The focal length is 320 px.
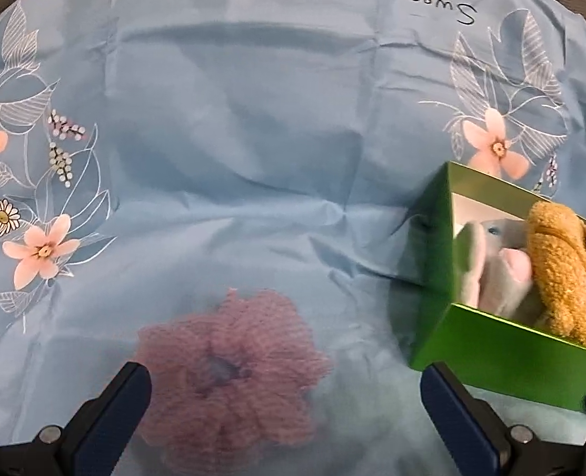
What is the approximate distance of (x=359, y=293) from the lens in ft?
0.81

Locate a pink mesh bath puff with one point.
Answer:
[230, 382]

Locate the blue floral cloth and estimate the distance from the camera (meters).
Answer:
(236, 150), 0.296 meters

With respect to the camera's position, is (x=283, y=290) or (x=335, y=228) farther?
(x=335, y=228)

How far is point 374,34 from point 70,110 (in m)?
0.31

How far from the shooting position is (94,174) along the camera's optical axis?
12.00 inches

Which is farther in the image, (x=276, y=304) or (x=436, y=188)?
(x=436, y=188)

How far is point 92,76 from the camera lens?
25.2 cm

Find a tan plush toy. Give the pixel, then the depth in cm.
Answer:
(567, 271), 14.0 cm

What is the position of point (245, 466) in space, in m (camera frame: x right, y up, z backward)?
(-0.024, -0.116, -0.133)

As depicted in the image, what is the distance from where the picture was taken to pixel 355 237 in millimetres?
300

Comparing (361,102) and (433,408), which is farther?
(361,102)

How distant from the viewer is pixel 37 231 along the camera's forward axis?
30.1 cm

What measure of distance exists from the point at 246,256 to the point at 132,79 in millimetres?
207

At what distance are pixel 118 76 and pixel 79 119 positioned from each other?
0.209 ft

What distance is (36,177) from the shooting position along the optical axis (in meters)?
0.28

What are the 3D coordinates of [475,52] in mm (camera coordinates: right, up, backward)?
(182, 193, -249)

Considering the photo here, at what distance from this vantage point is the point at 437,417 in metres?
0.09

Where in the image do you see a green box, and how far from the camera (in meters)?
(520, 349), 0.145 meters

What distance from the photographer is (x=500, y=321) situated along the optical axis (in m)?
0.14

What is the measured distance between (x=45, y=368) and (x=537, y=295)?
342mm
